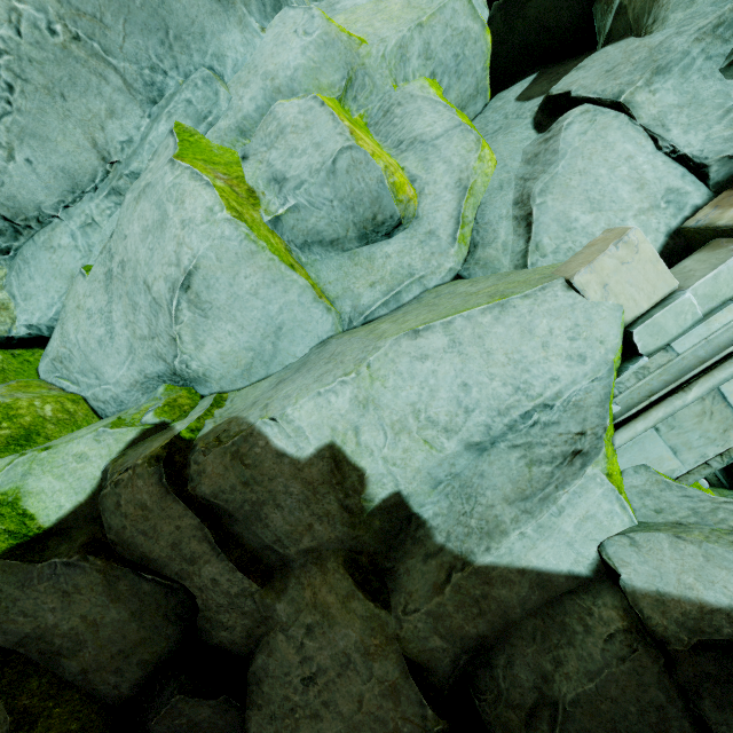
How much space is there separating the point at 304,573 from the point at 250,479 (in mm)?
802

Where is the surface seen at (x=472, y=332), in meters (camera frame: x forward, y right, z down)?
(2.44, 0.71, -0.23)

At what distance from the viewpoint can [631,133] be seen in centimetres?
287

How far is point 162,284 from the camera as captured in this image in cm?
321

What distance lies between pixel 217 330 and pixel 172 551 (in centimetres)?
181

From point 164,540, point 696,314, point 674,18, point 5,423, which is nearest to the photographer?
point 696,314

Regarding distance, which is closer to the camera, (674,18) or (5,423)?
(674,18)

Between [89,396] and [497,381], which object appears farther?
[89,396]

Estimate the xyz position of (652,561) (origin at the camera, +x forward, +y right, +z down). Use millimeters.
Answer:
(1966, 1533, 1047)

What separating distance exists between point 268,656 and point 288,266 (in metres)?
3.07

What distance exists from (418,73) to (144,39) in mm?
2942

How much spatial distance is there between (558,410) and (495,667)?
163 cm

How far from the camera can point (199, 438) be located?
9.41ft

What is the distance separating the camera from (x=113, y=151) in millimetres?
4195

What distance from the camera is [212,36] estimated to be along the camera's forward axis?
395cm

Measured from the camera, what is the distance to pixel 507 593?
224cm

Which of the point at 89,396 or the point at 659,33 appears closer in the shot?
the point at 659,33

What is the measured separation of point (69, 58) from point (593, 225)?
5121 mm

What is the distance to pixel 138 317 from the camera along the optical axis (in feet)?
11.5

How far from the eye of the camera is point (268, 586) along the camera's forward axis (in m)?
2.68

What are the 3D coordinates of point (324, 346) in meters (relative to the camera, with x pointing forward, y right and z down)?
(3.43, -0.39, -0.19)

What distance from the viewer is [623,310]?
2.33m

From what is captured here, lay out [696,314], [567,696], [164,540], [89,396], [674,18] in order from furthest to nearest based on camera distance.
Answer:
[89,396] > [674,18] > [164,540] > [696,314] > [567,696]
